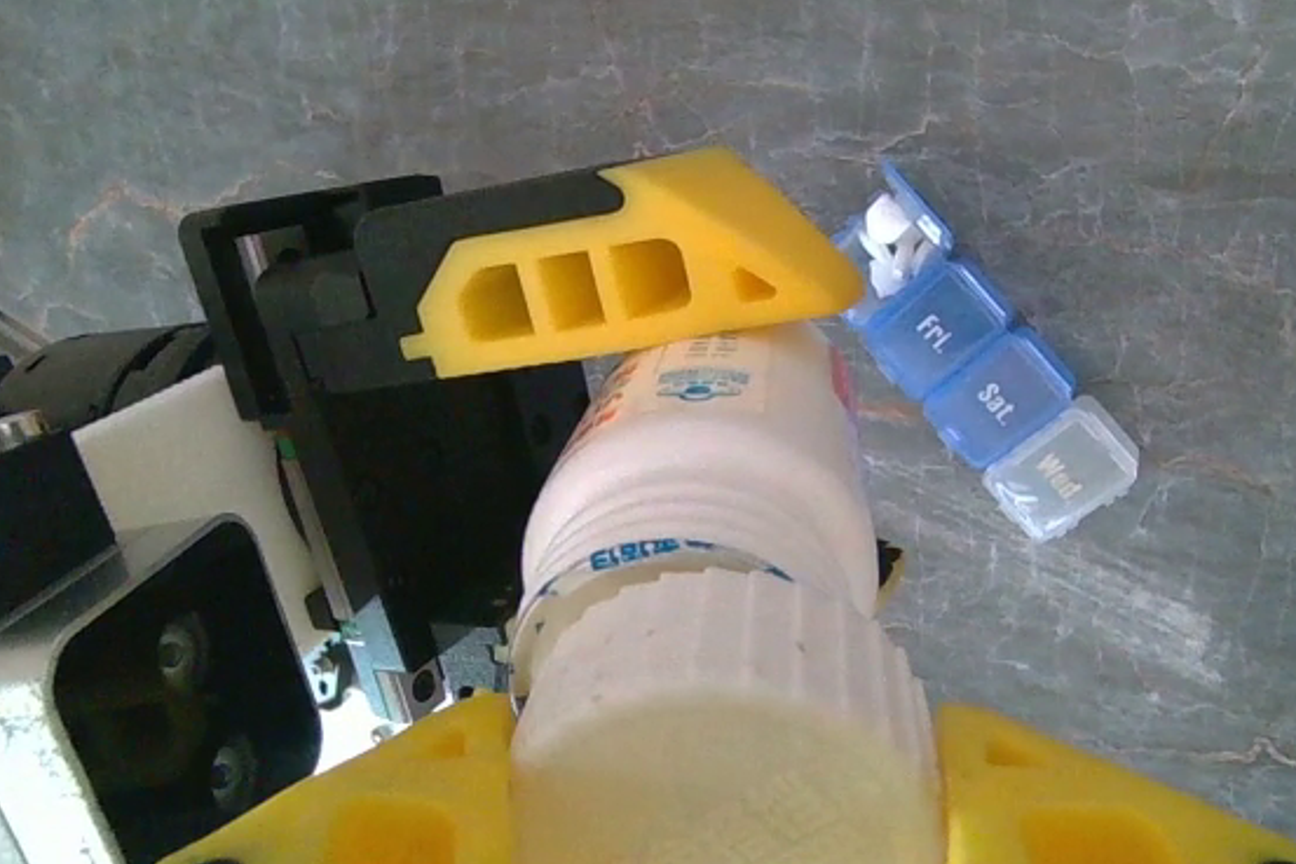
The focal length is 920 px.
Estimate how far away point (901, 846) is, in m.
0.074
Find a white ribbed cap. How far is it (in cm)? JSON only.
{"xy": [727, 773], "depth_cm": 7.3}
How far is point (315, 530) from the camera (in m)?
0.155
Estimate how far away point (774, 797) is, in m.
0.073
